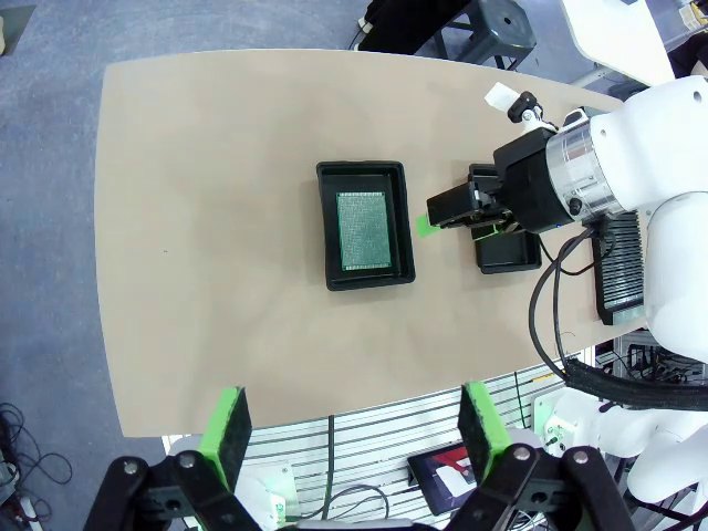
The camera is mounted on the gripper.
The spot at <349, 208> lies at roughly 609 millimetres from the camera.
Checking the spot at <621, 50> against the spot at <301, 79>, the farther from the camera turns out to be the spot at <621, 50>.
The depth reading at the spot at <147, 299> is 523 millimetres.
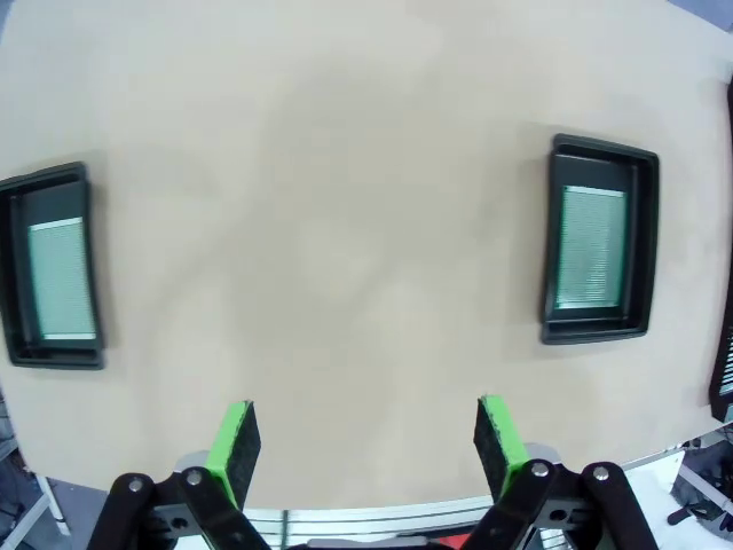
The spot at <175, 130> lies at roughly 323 millimetres from the camera.
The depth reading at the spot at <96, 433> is 363 millimetres.
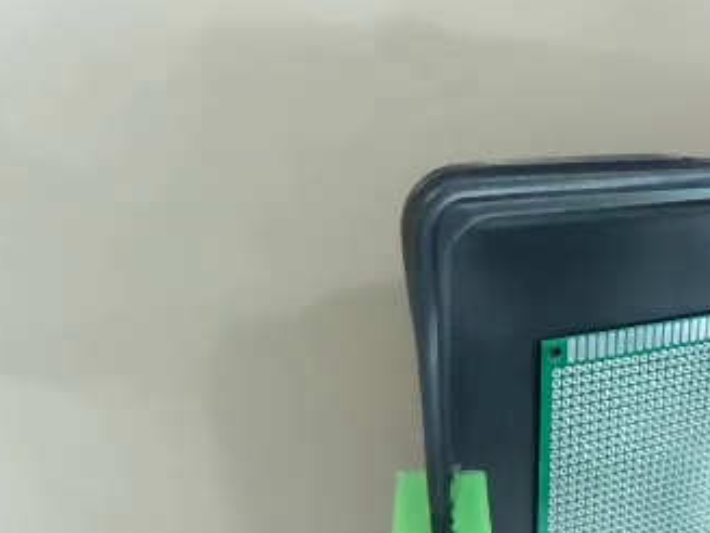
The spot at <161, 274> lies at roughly 185 millimetres from the camera.
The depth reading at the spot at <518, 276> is 145 millimetres.
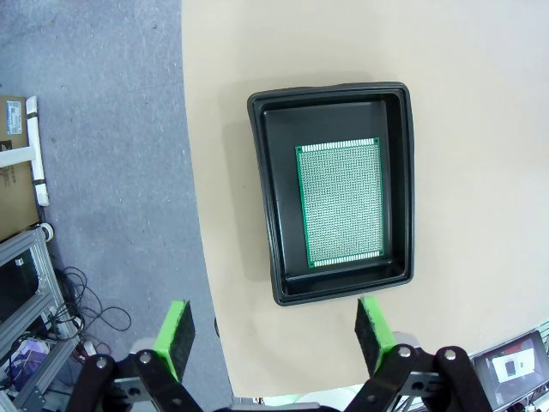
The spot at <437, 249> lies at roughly 312 millimetres from the camera.
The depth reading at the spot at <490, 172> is 292 millimetres.
